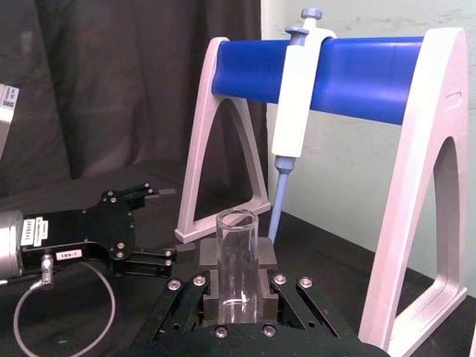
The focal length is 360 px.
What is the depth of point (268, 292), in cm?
13.6
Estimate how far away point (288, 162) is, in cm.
34.4
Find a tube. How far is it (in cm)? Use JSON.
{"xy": [237, 237], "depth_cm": 14.2}
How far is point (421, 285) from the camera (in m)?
0.409
